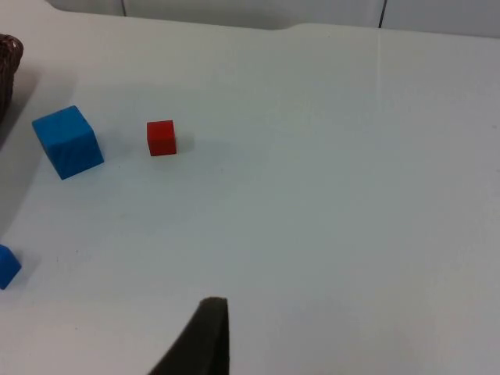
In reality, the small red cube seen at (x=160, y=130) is 3 centimetres wide.
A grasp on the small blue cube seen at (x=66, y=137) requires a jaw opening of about 5 centimetres.
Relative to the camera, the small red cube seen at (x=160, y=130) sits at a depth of 54 centimetres.
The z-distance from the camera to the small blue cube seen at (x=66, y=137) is 49 centimetres.
